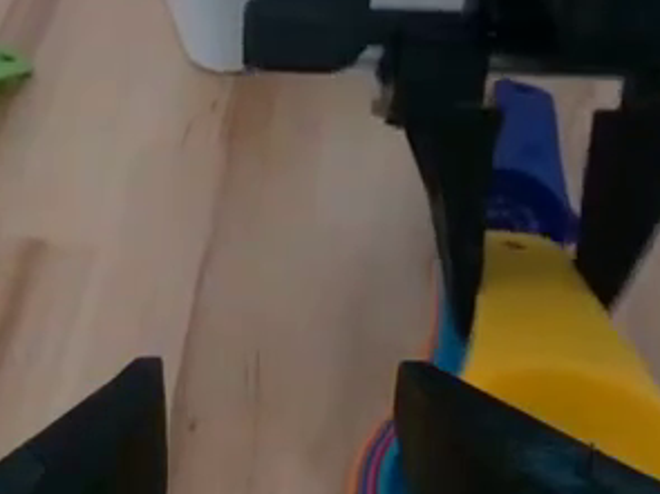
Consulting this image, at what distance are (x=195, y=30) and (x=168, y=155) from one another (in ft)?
0.221

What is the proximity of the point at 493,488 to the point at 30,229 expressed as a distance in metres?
0.287

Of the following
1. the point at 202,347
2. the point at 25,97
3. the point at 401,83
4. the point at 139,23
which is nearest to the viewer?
the point at 401,83

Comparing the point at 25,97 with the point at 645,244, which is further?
the point at 25,97

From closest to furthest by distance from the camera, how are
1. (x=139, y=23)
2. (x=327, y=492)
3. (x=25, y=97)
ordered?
(x=327, y=492)
(x=25, y=97)
(x=139, y=23)

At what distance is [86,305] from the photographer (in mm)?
301

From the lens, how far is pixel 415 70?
198 mm

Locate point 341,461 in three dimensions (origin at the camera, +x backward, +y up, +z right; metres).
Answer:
(-0.280, -0.083, 0.004)

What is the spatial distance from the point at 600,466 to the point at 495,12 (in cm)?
14.8

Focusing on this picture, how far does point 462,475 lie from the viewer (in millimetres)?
86

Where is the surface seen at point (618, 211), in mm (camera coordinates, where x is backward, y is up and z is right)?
(-223, 10, 82)

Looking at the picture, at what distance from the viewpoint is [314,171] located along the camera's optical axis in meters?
0.356

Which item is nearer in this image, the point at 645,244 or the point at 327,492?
the point at 645,244

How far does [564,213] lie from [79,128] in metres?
0.230

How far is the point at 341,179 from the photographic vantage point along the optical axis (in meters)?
0.354

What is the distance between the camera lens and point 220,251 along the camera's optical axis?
32.4 cm

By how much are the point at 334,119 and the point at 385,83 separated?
17.3cm

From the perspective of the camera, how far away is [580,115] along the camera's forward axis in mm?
395

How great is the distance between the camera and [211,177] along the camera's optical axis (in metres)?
0.346

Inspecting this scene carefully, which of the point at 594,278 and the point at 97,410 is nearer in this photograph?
the point at 97,410

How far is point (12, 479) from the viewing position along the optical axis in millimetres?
63

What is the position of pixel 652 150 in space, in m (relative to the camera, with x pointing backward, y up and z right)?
(-0.211, 0.026, 0.086)

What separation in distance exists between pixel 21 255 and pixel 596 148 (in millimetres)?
233
